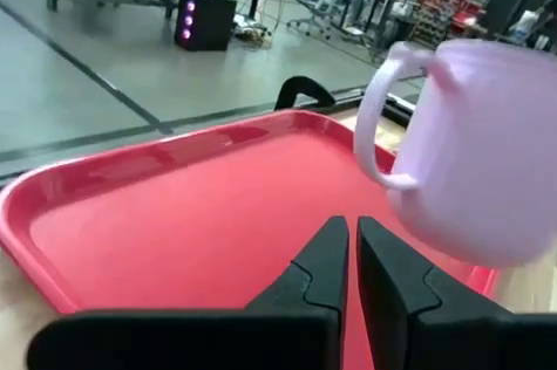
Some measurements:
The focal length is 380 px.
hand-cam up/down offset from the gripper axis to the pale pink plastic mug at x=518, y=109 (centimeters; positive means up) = 2.7
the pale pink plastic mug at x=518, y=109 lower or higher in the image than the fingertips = higher
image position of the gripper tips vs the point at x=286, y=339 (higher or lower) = higher
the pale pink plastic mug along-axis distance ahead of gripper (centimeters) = 5.3
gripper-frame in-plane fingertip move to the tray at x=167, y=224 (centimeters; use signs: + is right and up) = (-14.8, -10.4)
